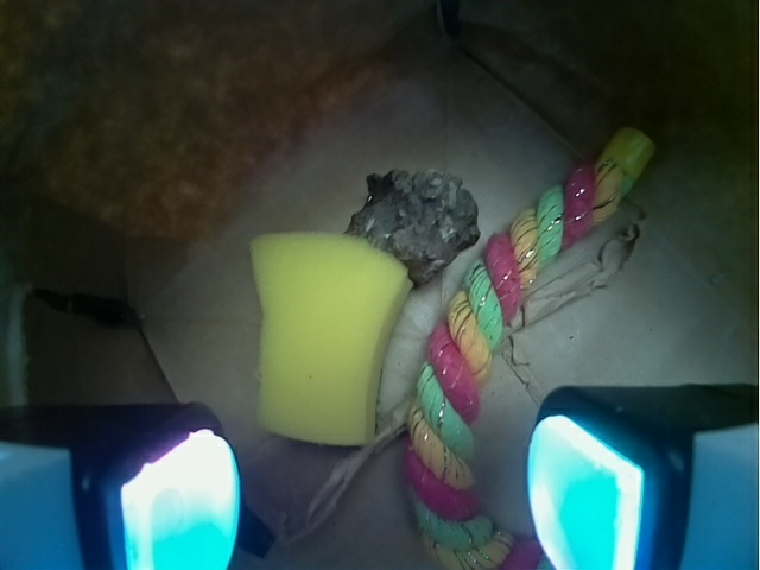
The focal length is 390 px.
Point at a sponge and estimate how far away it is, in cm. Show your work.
Pixel: (334, 291)
Opposite edges: (331, 234), (331, 443)
Apparent size = 443 - 234 = 209 px
True size ≈ 5.6 cm
Depth = focal length · true size / apparent size = 390 · 5.6 / 209 = 10.4 cm
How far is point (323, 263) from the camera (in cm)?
10.8
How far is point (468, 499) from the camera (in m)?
0.106
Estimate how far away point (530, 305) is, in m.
0.129
